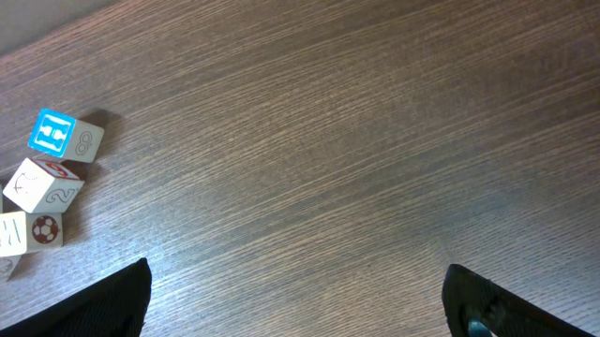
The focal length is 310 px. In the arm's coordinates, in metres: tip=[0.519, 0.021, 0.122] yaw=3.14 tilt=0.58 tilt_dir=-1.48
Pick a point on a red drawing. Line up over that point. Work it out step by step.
Red drawing: pixel (44, 229)
Spot straight below the gripper: (307, 241)
Error right in the picture: about -0.194 m
Error up in the picture: about 0.006 m
Picture right, in the arm's axes = (cos(yaw), sin(yaw)) = (cos(3.14), sin(3.14)) = (-1.000, 0.002)
Picture up, in the arm's axes = (-sin(yaw), cos(yaw)) = (-0.002, -1.000)
Move = error right * picture right + error up * picture up = -0.194 * (-1.000, 0.002) + 0.006 * (-0.002, -1.000) = (0.194, -0.006) m
Target = tip + move = (0.519, 0.021) + (0.194, -0.006) = (0.713, 0.015) m
Distance to move = sqrt(0.194^2 + (-0.006)^2) = 0.194 m
Lined up before moving (within 0.02 m)? 0.194 >= 0.02, so no
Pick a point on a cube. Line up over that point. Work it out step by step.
Cube: pixel (66, 137)
Spot straight below the gripper: (307, 241)
Error right in the picture: about -0.172 m
Error up in the picture: about 0.072 m
Picture right, in the arm's axes = (cos(yaw), sin(yaw)) = (cos(3.14), sin(3.14)) = (-1.000, 0.002)
Picture up, in the arm's axes = (-sin(yaw), cos(yaw)) = (-0.002, -1.000)
Move = error right * picture right + error up * picture up = -0.172 * (-1.000, 0.002) + 0.072 * (-0.002, -1.000) = (0.172, -0.072) m
Target = tip + move = (0.519, 0.021) + (0.172, -0.072) = (0.691, -0.051) m
Distance to move = sqrt(0.172^2 + (-0.072)^2) = 0.186 m
Lined up before moving (within 0.02 m)? 0.186 >= 0.02, so no
